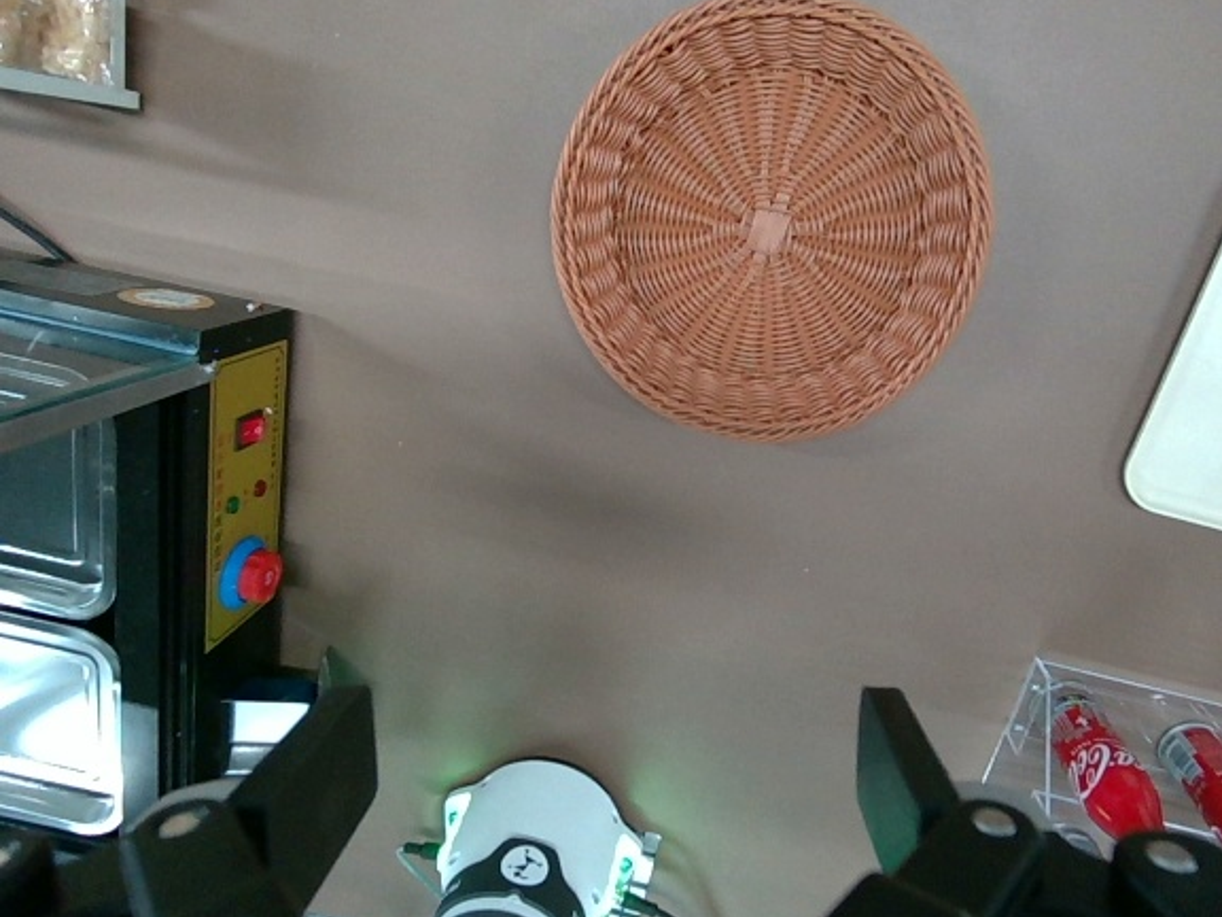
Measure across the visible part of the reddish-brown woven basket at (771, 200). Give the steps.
Physical size ≈ 28.6 cm
Edges: (568, 145), (976, 281)
Size in pixels = √((976 - 568)² + (281 - 145)²) = 430 px
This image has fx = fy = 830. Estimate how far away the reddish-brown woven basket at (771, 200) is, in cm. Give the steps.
Depth = focal length × physical size / size in pixels = 830 × 28.6 / 430 = 55.2 cm
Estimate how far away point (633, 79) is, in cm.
53.4
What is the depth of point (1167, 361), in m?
0.603
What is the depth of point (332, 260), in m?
0.637
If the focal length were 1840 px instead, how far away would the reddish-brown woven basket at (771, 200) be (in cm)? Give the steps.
Depth = focal length × physical size / size in pixels = 1840 × 28.6 / 430 = 122.4 cm
